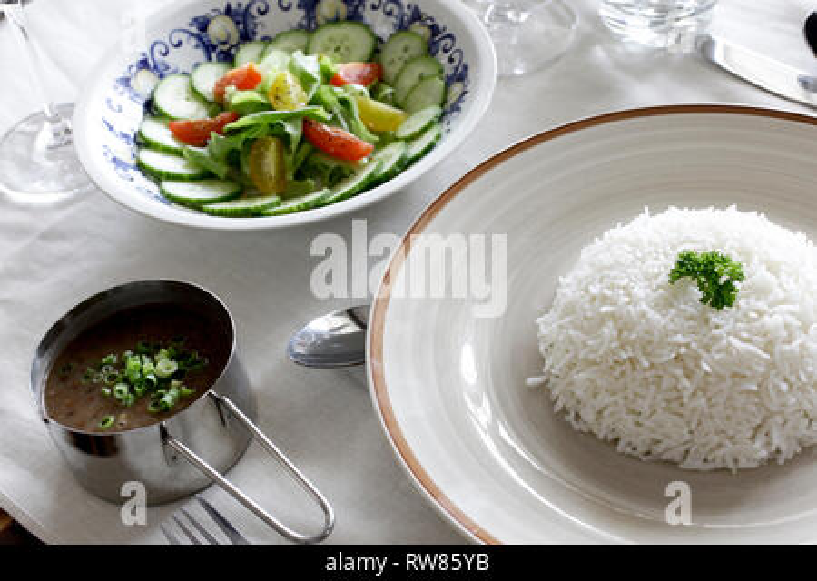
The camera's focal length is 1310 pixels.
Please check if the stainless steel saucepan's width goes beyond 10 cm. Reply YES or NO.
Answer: NO
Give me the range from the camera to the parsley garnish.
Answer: 52.7 cm
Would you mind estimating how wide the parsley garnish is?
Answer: 2.7 cm
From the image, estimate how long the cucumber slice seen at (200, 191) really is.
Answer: 3.8 cm
